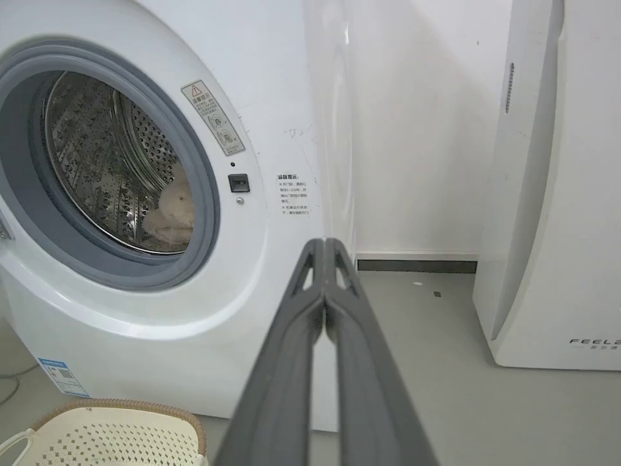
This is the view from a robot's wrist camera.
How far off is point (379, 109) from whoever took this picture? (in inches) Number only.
29.8
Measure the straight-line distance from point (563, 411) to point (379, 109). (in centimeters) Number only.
71.6
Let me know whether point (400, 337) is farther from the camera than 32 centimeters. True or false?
True.
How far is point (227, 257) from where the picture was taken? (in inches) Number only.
16.7
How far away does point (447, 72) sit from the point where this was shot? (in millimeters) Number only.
691
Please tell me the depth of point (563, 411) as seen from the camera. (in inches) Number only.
21.5
